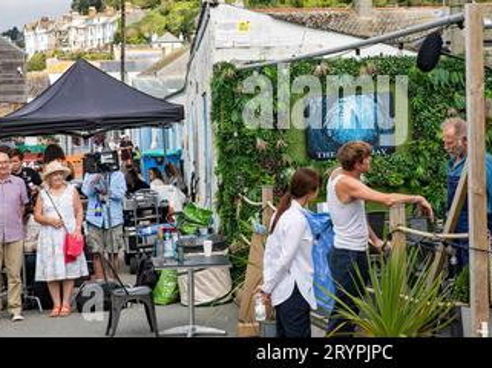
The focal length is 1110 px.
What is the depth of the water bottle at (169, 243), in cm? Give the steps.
Edge pixels: (169, 231), (169, 258)
True size ≈ 27.2 cm
Apparent size = 258 - 231 = 27 px
Depth = focal length * true size / apparent size = 1110 * 27.2 / 27 = 1118.2 cm
